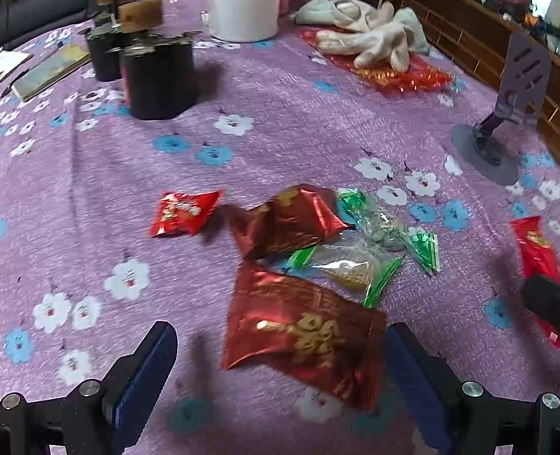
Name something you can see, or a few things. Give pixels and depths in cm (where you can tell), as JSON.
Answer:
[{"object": "grey phone stand", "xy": [523, 82]}, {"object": "crumpled dark red foil packet", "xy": [290, 222], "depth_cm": 14.2}, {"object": "small red packet", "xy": [184, 212], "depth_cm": 15.3}]

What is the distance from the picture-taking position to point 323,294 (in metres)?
0.132

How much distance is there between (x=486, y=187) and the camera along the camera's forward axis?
21.4 centimetres

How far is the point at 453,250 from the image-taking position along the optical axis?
174 millimetres

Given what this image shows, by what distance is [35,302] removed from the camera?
0.127 meters

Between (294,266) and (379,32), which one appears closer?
(294,266)

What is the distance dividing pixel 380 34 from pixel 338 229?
10.33 inches

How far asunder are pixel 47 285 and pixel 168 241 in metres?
0.079

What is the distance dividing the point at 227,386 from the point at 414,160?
0.639ft

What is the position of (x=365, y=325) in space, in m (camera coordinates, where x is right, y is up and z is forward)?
(0.040, -0.045, 0.133)

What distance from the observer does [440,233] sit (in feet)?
0.590

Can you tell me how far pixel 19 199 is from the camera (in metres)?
0.162

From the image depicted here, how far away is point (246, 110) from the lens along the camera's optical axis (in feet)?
0.734

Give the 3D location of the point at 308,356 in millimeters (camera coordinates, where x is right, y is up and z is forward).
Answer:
(11, -51, 113)

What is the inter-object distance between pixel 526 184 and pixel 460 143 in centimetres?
8.4

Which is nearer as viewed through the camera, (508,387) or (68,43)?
(508,387)

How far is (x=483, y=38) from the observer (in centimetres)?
63.5

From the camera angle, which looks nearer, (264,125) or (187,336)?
(187,336)
